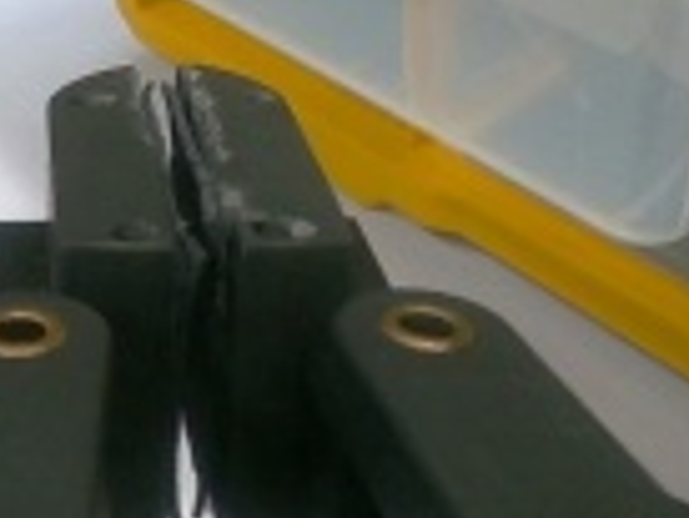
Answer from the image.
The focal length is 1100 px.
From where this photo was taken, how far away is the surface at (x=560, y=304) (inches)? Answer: Around 12.2 inches.
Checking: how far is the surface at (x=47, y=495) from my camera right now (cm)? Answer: Roughly 5.9 centimeters from the viewpoint.
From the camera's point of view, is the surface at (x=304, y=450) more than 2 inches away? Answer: Yes.
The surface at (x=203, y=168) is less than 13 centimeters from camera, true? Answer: Yes.
